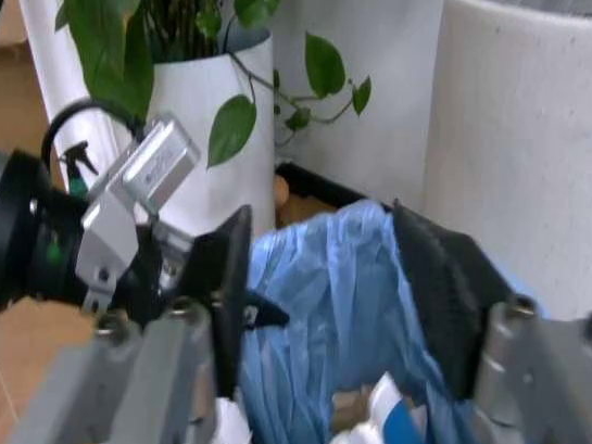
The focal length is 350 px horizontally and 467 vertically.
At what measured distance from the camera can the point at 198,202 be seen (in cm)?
72.5

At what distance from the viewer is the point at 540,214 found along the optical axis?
0.822 ft

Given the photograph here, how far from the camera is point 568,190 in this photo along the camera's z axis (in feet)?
0.76

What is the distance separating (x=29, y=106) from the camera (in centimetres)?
100.7

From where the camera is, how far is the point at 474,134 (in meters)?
0.29

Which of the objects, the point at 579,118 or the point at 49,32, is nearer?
the point at 579,118

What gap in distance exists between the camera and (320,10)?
0.97 meters

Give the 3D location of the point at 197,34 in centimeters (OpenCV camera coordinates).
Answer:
(-19.2, -27.2, 68.0)

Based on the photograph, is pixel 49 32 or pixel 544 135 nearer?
pixel 544 135

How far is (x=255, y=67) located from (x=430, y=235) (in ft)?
2.07

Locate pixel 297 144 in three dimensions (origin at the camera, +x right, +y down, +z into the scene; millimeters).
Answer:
(2, -191, 1180)

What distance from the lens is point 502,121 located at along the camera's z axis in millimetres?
264

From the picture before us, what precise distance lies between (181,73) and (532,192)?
1.806ft

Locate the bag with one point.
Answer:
(323,303)

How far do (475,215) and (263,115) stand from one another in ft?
1.76

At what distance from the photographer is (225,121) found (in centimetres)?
53.2

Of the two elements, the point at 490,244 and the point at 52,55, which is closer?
the point at 490,244

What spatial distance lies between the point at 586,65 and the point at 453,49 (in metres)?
0.12
